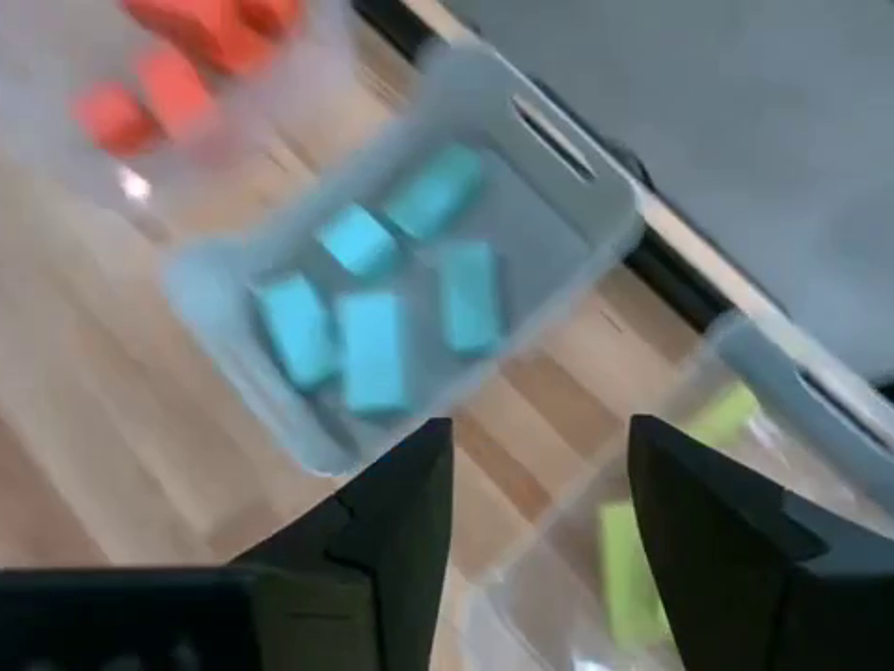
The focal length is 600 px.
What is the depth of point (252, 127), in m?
0.39
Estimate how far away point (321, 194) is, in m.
0.33
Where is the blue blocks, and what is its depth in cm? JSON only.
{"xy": [371, 317], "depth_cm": 31.8}
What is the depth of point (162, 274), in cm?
36.1
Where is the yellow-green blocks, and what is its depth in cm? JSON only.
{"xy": [630, 561], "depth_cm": 28.3}
